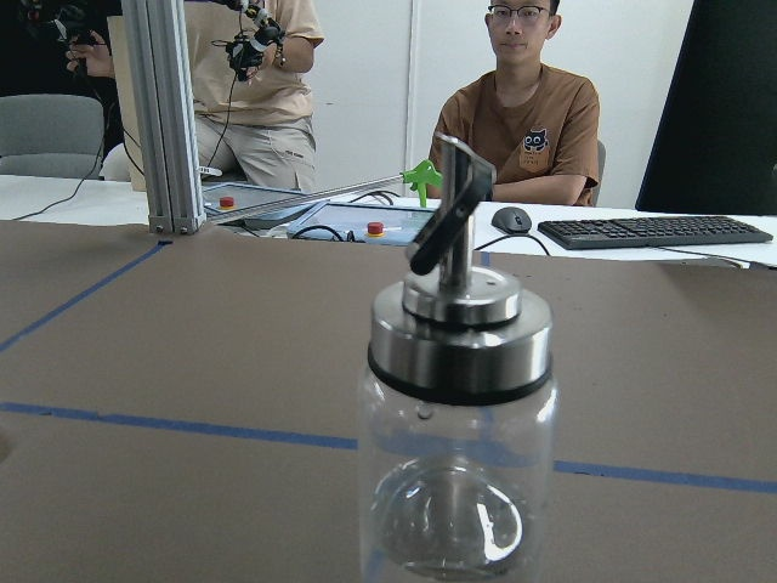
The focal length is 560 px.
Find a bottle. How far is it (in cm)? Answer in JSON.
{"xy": [459, 391], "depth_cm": 14.0}
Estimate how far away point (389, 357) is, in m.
0.146
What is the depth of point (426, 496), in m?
0.150
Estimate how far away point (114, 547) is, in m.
0.280
